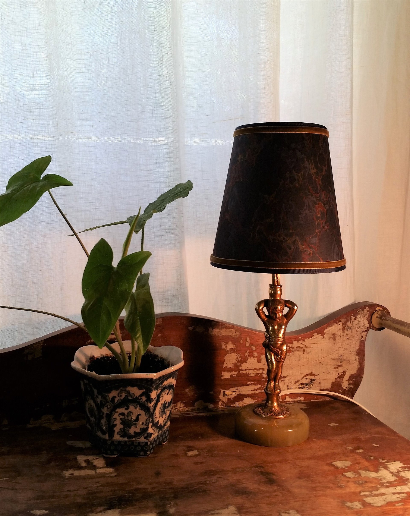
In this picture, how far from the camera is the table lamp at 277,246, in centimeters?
81.2 centimeters

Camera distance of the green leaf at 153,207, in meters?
0.847 meters

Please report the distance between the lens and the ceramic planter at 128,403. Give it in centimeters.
82.6 centimeters

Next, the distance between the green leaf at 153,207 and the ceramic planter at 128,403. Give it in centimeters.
22.9 centimeters

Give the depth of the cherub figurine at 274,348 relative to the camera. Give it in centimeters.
90.5 centimeters

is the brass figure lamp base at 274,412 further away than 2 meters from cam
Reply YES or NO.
NO

